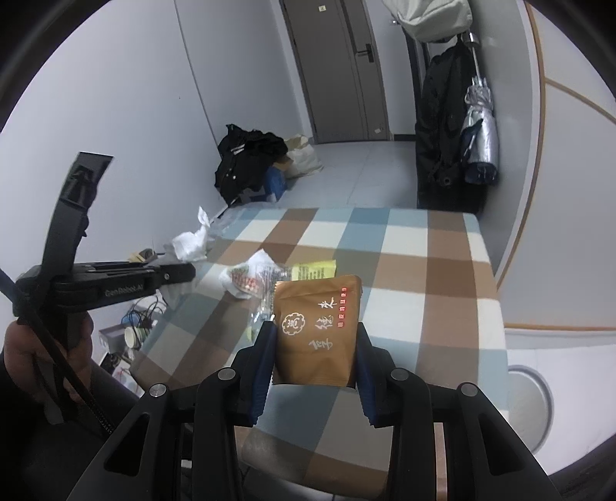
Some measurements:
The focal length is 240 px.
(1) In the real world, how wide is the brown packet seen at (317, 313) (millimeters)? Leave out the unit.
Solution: 37
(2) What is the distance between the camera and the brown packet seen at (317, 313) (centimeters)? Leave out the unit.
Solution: 10.6
